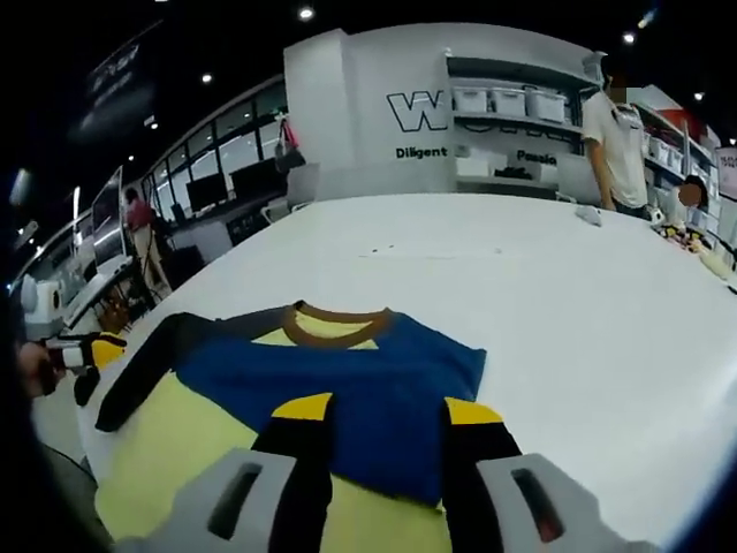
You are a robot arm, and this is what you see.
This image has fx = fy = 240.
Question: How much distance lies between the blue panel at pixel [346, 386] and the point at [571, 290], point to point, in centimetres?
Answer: 31.9

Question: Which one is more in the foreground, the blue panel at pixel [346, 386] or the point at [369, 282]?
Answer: blue panel at pixel [346, 386]

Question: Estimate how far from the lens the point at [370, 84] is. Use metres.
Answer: 1.863

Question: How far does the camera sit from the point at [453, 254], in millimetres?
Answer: 402

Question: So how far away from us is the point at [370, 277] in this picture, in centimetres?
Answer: 36.5

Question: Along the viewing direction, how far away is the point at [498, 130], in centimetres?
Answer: 188.0

